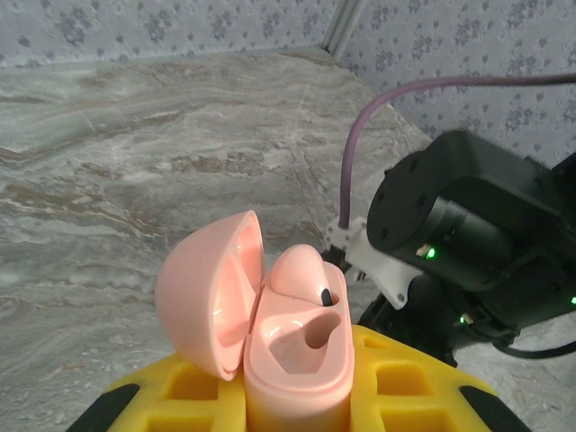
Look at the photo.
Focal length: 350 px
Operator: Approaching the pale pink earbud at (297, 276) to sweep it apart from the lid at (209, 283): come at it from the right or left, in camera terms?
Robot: left
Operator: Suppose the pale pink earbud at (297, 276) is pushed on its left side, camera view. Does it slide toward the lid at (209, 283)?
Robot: no
